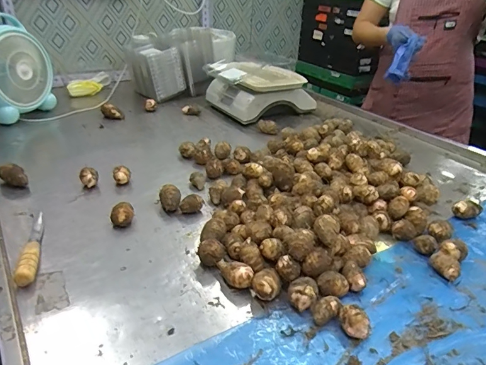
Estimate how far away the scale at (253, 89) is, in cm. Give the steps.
Edges: (206, 99), (314, 99)
True size: about 35.1 cm
Size in pixels = 314 - 206 = 108 px
Focal length: about 380 px
Depth = focal length * true size / size in pixels = 380 * 35.1 / 108 = 123.5 cm
